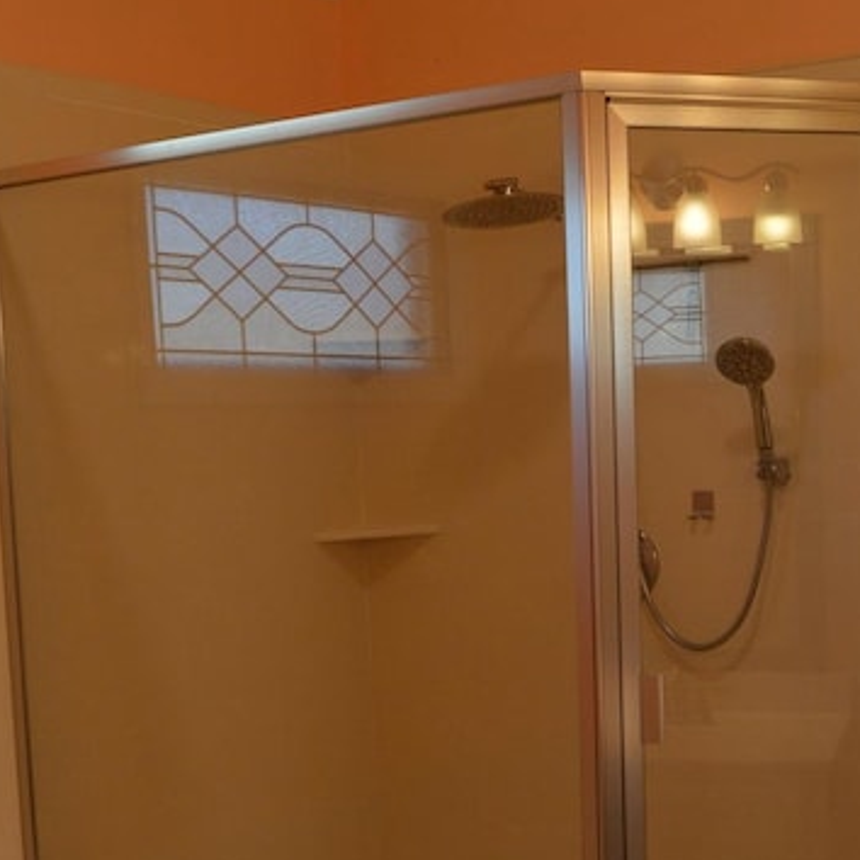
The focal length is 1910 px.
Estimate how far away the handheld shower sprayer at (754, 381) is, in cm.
286.3
